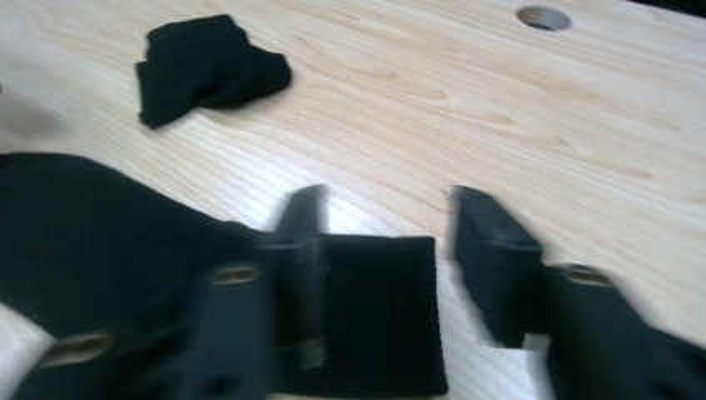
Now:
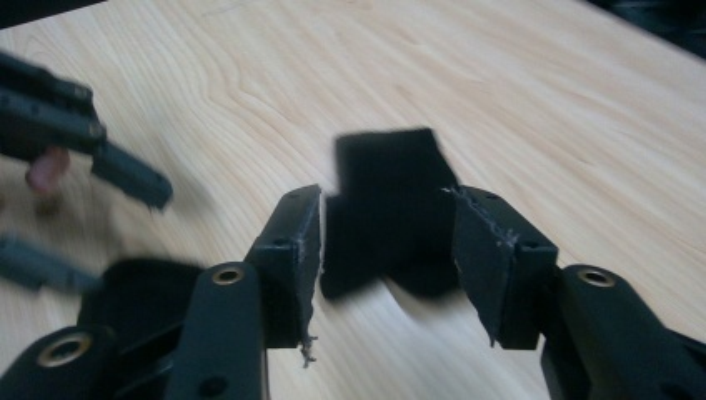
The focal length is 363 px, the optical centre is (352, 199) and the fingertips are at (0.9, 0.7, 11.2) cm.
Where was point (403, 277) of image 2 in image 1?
[213, 104]
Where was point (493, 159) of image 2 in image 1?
[286, 29]
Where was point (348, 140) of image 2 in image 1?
[156, 32]
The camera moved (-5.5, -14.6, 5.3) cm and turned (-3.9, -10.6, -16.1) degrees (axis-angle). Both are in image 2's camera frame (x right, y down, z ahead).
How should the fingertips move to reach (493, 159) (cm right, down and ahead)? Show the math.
Match in image 1: (286, 29)
Lens distortion: small
Without the rotation = (286, 29) rotated by (3.9, 10.6, 16.1) degrees = (406, -4)
Parallax in y = -4 − 159 = -163 px
Pixels from centre = -4 − 199 = -203 px
Depth = (focal length × move down − pixels from centre × move ahead) / parallax = (363 × (-14.6) − (-203) × 5.3) / (-163) = (-5299.8 − (-1075.9)) / (-163) = -4223.9 / (-163) = 25.9 cm
Right of the camera = (x − centre x) × depth / focal length = (493 − 352) × 25.9 / 363 = 10.1 cm
Down from the camera = (y − centre y) × depth / focal length = (159 − 199) × 25.9 / 363 = -2.9 cm
Offset = (right, down, depth) − fingertips = (10.1, -2.9, 25.9) − (0.9, 0.7, 11.2) = (9.2, -3.6, 14.7) cm
Would the fingertips close on that exact spot? no
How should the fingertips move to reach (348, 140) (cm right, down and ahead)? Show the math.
Match in image 1: (156, 32)
Lens distortion: small
Without the rotation = (156, 32) rotated by (3.9, 10.6, 16.1) degrees = (283, -24)
Parallax in y = -24 − 140 = -164 px
Pixels from centre = -24 − 199 = -223 px
Depth = (focal length × move down − pixels from centre × move ahead) / parallax = (363 × (-14.6) − (-223) × 5.3) / (-164) = (-5299.8 − (-1181.9)) / (-164) = -4117.9 / (-164) = 25.1 cm
Right of the camera = (x − centre x) × depth / focal length = (348 − 352) × 25.1 / 363 = -0.3 cm
Down from the camera = (y − centre y) × depth / focal length = (140 − 199) × 25.1 / 363 = -4.1 cm
Offset = (right, down, depth) − fingertips = (-0.3, -4.1, 25.1) − (0.9, 0.7, 11.2) = (-1.2, -4.8, 13.9) cm
Would the fingertips close on that exact spot? no
